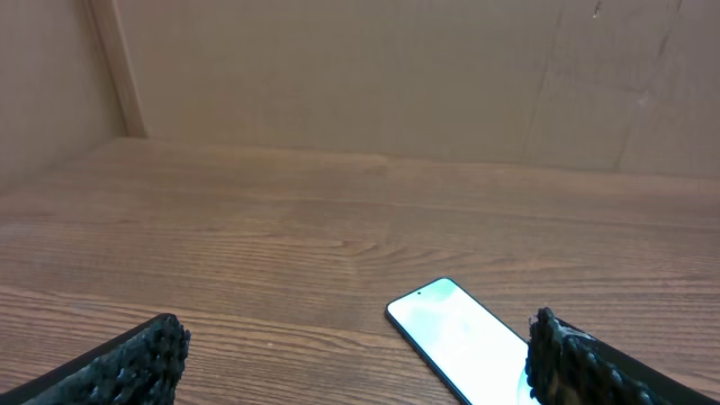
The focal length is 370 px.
Query: Say how far the tool tip is from the phone. Measure in centimetres.
Result: 21.8 centimetres
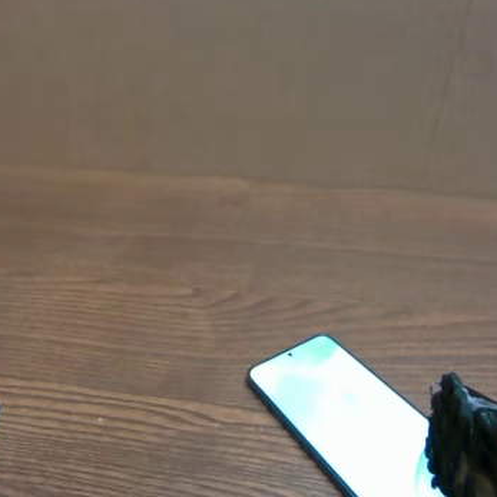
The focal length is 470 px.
Query: Say how far the tool tip is from the phone. Measure in centimetres.
Result: 21.7 centimetres
